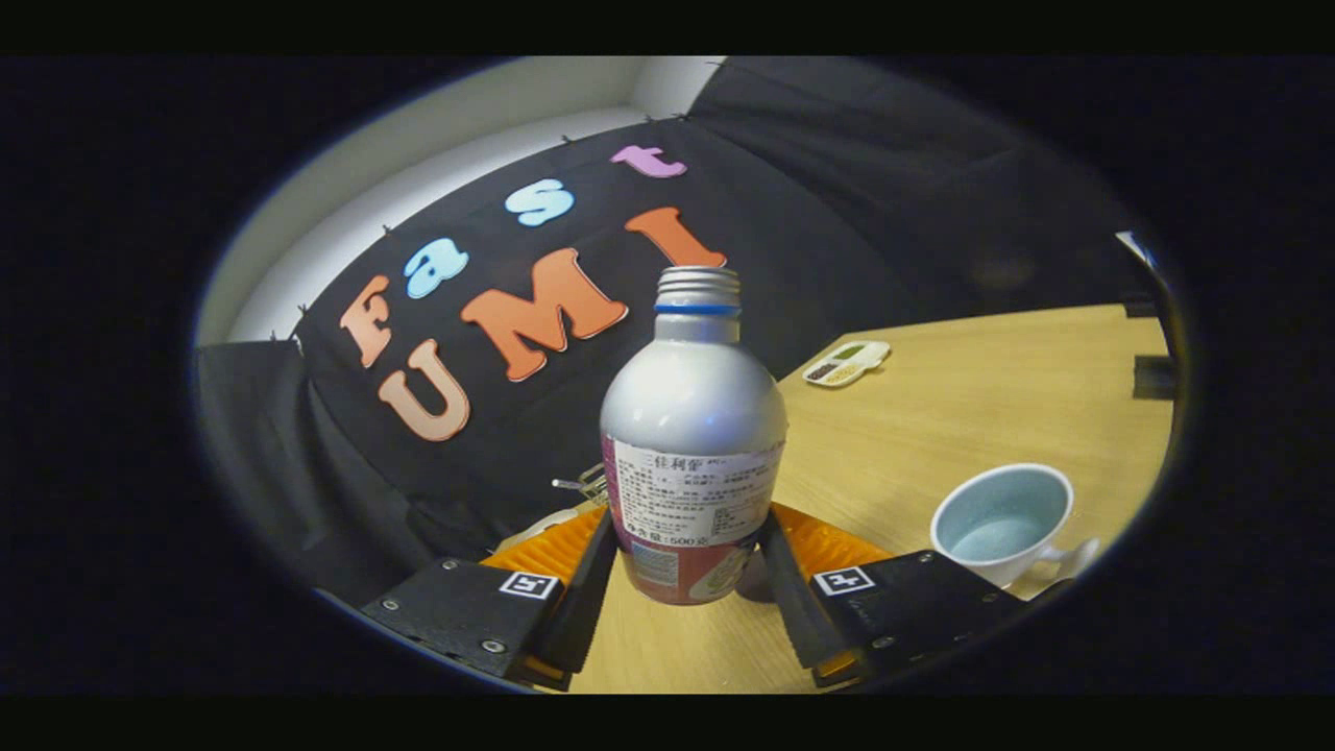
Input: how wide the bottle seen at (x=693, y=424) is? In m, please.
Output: around 0.057 meters
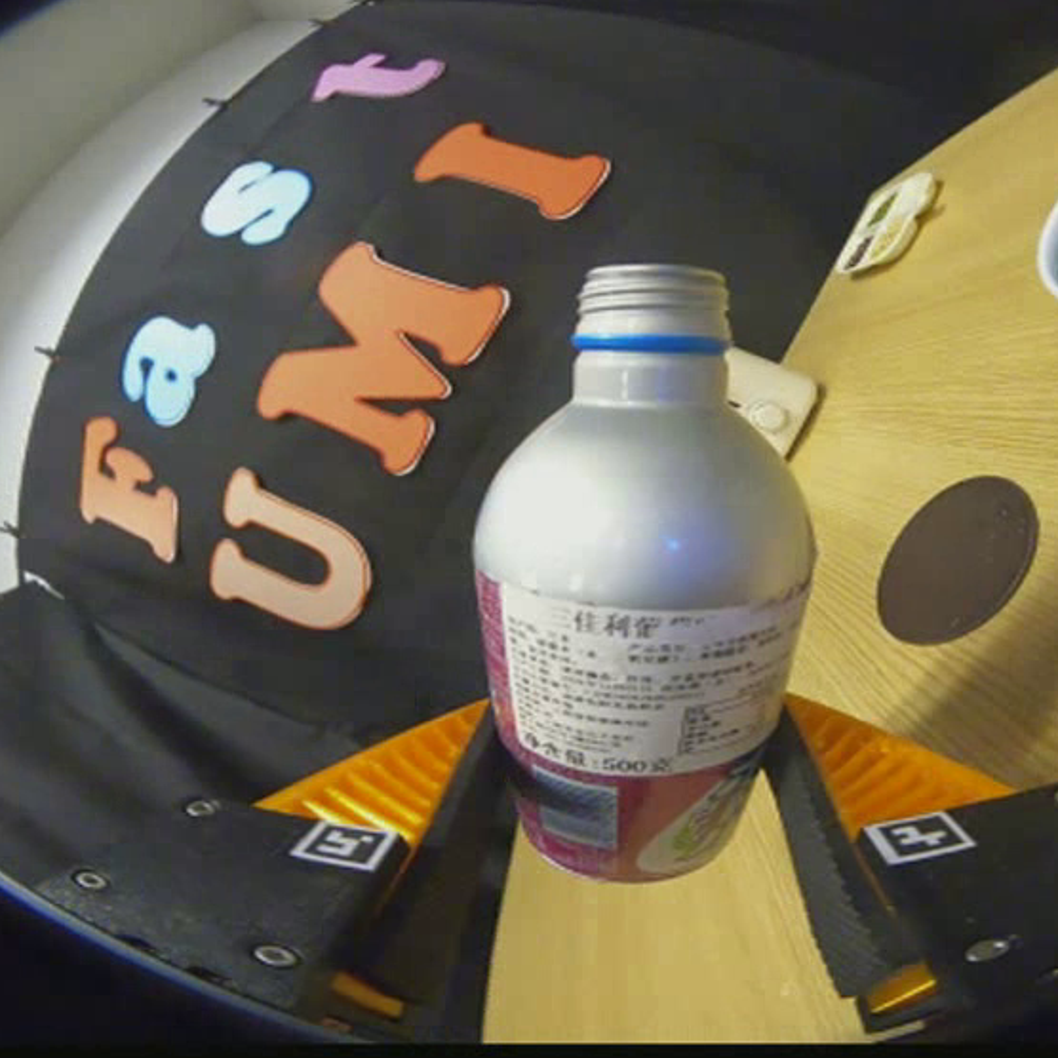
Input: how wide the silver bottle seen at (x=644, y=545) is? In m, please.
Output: around 0.057 meters
